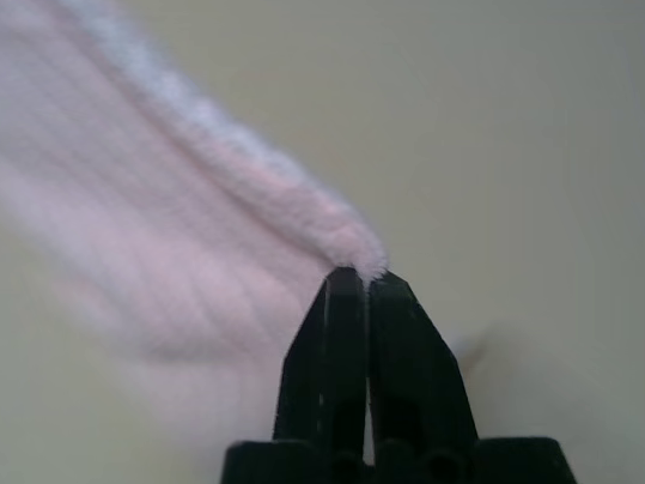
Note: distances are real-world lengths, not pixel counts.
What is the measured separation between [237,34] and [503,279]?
0.747 feet

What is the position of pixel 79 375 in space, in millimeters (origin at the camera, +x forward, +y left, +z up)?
(204, 108, -60)

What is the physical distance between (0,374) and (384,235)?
19.8 centimetres

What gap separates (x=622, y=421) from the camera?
0.181 meters

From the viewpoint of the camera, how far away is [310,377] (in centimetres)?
8.5

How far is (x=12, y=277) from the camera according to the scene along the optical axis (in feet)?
0.694

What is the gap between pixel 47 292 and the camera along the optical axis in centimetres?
21.3

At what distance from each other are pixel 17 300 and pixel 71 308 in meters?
0.024

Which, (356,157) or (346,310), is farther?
(356,157)

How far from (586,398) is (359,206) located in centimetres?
14.6

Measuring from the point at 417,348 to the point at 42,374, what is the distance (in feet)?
0.599

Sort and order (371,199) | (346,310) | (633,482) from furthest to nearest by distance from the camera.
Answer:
1. (371,199)
2. (633,482)
3. (346,310)

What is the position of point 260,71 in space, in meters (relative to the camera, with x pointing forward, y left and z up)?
(0.298, 0.040, 0.109)

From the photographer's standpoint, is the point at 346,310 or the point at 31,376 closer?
the point at 346,310

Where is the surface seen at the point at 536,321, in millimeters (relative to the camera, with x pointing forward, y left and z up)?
(187, -85, -32)

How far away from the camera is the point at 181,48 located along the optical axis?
0.948 ft

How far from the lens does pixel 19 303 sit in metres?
0.208

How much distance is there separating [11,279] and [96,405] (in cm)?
7.1

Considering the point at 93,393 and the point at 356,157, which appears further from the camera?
the point at 356,157

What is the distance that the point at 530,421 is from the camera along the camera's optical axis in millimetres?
171

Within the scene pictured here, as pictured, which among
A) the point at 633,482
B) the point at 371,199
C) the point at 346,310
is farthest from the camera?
the point at 371,199

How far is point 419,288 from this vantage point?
259mm

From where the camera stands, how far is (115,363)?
20.9 centimetres
